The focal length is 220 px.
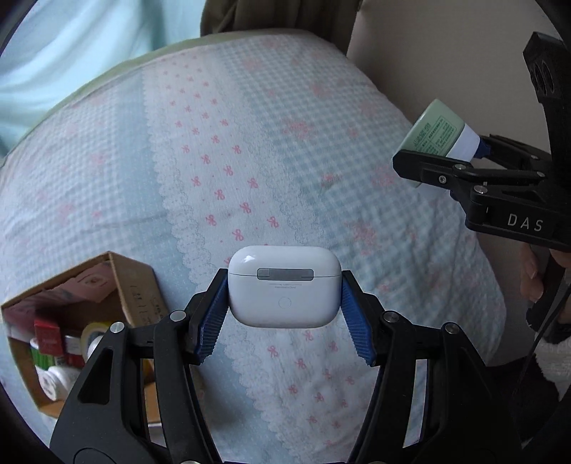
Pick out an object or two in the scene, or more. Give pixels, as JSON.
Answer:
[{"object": "open cardboard box", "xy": [85, 321]}]

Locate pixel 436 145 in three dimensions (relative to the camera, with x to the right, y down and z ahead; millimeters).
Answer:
(100, -48, 114)

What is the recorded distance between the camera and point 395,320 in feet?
0.221

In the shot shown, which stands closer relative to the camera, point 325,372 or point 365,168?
point 325,372

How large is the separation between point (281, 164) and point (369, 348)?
28.2 cm

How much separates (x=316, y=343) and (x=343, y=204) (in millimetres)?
193

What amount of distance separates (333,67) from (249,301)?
1.751 feet

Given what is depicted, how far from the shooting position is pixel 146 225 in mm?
253

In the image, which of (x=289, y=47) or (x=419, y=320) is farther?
(x=289, y=47)

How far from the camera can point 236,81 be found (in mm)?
359

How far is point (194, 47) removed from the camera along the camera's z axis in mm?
385

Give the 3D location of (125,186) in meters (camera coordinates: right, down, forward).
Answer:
(-0.240, -0.049, 0.264)

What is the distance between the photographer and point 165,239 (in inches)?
10.05

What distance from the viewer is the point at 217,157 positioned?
0.300 metres

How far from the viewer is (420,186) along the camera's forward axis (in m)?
0.132

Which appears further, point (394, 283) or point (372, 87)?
point (372, 87)

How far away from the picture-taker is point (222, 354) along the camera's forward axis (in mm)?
221

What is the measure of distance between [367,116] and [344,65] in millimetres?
197
